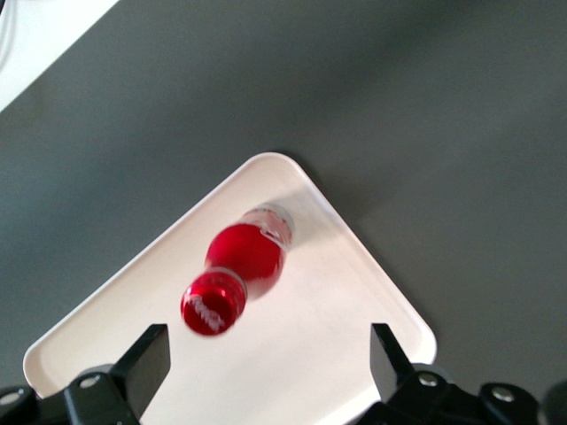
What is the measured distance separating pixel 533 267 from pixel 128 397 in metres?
0.351

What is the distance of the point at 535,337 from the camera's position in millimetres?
326

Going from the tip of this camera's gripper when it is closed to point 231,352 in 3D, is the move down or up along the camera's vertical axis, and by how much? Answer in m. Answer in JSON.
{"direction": "down", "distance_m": 0.091}

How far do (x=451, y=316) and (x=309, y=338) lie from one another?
0.459 ft

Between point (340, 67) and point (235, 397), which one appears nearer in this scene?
point (340, 67)

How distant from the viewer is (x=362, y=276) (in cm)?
32.9

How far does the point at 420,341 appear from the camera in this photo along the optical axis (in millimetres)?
333

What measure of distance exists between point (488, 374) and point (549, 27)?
12.74 inches

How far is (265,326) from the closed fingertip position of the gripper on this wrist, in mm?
199

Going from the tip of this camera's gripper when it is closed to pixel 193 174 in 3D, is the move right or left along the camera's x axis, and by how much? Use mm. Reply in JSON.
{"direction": "left", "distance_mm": 81}

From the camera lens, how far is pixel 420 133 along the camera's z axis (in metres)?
0.311

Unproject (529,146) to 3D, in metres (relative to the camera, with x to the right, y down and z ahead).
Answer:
(0.217, -0.060, 0.304)

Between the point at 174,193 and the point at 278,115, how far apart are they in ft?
0.415

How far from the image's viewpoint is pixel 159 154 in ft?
1.086

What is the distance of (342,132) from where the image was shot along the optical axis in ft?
1.036

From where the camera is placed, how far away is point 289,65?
312 mm

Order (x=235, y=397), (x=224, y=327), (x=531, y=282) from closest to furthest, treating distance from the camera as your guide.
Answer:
(x=224, y=327) < (x=531, y=282) < (x=235, y=397)

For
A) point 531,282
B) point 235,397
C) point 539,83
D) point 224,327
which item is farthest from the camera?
point 235,397

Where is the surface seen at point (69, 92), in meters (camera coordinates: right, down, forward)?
(-0.212, -0.118, 0.329)

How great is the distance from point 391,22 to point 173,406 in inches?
17.31

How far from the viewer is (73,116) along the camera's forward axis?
33.2 centimetres

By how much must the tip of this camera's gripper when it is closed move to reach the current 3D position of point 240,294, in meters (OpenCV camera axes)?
(-0.014, -0.012, 0.016)

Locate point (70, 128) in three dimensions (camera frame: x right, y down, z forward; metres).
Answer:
(-0.214, -0.083, 0.334)

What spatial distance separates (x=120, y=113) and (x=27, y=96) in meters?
0.097

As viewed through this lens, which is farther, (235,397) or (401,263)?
(235,397)

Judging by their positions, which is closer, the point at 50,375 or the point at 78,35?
the point at 78,35

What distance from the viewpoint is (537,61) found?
0.295 meters
